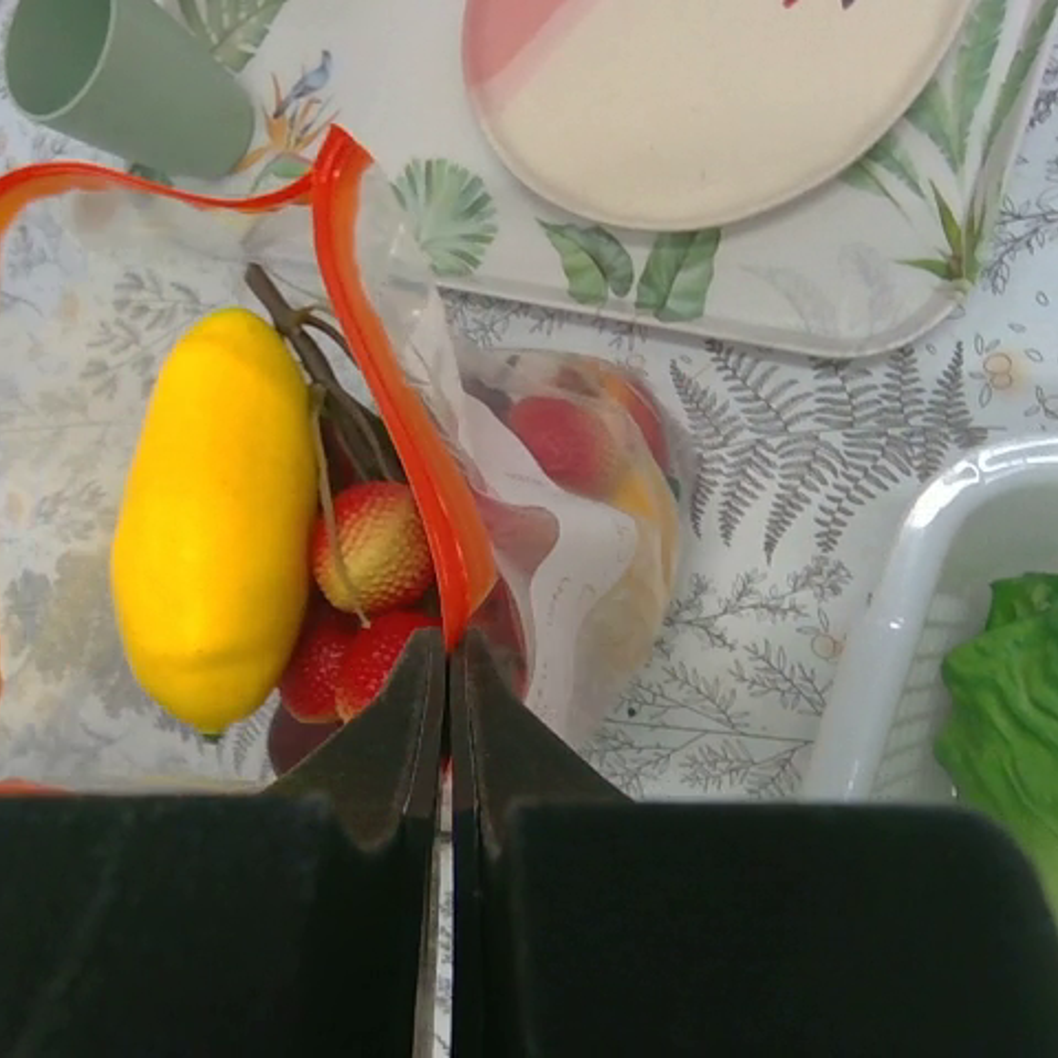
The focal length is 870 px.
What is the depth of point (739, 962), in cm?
3.0
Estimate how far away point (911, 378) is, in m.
0.34
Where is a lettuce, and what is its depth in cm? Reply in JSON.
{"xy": [1054, 732], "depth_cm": 24.4}
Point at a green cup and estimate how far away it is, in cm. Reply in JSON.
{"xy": [113, 76], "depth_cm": 38.4}
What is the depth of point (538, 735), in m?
0.10
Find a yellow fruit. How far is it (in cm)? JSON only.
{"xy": [210, 585], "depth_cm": 21.9}
